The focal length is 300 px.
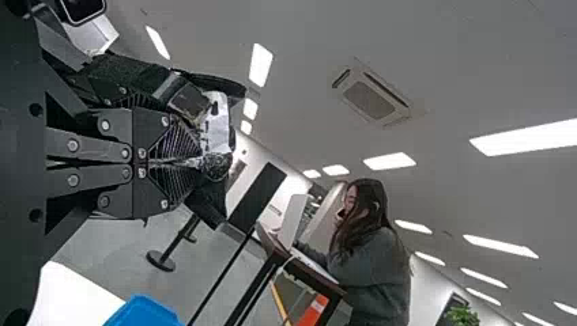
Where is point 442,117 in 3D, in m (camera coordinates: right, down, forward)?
(1.495, -0.442, 2.924)

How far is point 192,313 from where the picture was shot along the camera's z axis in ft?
8.445

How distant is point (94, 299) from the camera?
0.525 meters

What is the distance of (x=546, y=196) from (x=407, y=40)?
2.254 m

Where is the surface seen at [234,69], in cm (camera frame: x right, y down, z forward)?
(-93.8, -149.5, 478.7)

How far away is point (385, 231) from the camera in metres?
1.369

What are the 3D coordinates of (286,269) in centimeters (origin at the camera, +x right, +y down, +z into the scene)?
(-2.4, 43.1, 117.5)

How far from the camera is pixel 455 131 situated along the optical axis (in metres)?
2.996

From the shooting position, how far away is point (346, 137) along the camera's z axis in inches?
181.24

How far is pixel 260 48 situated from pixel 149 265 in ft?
9.176

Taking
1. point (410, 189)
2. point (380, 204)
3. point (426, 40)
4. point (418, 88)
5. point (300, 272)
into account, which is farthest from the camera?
point (410, 189)

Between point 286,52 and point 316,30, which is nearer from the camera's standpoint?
point 316,30

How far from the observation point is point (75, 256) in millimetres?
2286

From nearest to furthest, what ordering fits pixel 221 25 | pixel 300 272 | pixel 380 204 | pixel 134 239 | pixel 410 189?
pixel 300 272
pixel 380 204
pixel 134 239
pixel 221 25
pixel 410 189

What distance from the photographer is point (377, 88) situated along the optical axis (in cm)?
314.1

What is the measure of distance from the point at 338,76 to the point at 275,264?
2626 millimetres

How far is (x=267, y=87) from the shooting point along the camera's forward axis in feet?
15.321

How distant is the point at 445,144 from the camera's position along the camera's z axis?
3279mm

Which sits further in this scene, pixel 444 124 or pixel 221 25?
pixel 221 25

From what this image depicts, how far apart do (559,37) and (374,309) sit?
1.879 meters

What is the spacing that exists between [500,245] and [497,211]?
114.5 cm

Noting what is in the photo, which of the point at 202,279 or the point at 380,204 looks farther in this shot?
the point at 202,279

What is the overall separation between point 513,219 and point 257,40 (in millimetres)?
3985
